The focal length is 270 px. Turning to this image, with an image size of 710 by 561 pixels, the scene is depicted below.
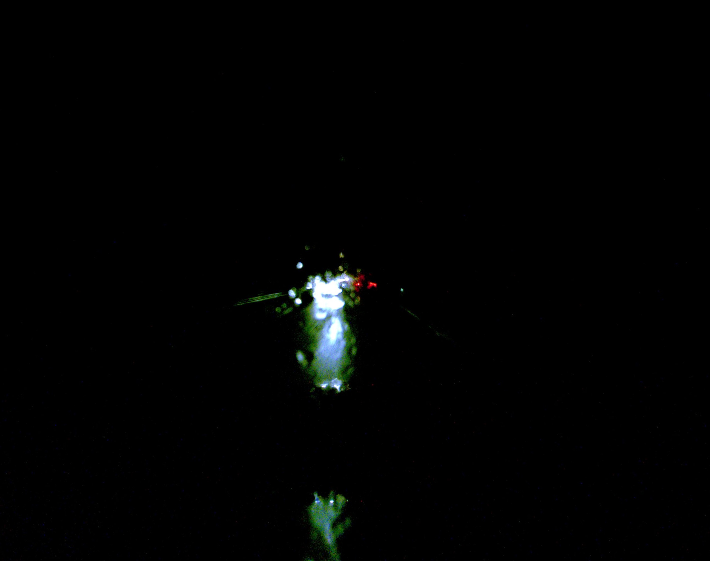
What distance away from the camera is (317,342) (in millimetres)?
6483

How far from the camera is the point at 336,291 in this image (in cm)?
2585

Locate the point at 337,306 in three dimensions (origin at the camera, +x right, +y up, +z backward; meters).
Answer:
(-1.20, -1.46, -14.22)

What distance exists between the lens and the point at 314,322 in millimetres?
9206

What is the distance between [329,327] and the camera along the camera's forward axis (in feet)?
26.2

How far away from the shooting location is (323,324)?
871cm

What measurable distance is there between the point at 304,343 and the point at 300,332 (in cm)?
94

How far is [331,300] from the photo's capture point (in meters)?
25.6

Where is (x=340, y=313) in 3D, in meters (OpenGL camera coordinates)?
(-0.87, -1.49, -11.77)

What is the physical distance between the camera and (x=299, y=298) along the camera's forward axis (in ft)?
74.5

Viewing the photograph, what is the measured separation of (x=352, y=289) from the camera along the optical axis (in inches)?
1228

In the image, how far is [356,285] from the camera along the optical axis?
103 ft

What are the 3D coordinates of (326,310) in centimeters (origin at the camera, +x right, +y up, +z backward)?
(-154, -145, -1225)

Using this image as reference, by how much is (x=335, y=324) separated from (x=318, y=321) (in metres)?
0.98
